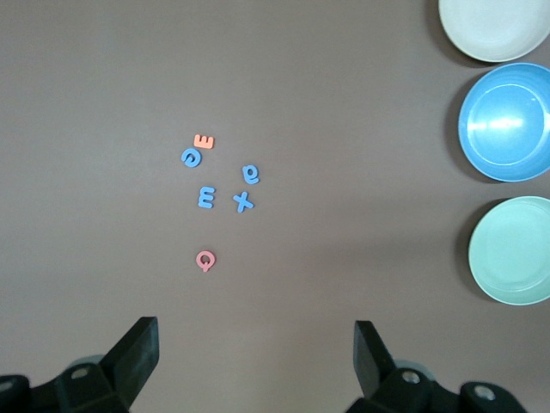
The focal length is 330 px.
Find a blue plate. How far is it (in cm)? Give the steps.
Pixel: (504, 112)
Endpoints: (504, 65), (504, 181)
Size in pixels = 181 - 65 = 116 px
Real size: about 19.3 cm
Distance from the camera = focal length * real size / size in pixels = 330 * 19.3 / 116 = 54.9 cm
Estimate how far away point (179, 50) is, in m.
0.568
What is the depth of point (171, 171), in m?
0.592
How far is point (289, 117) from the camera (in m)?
0.583
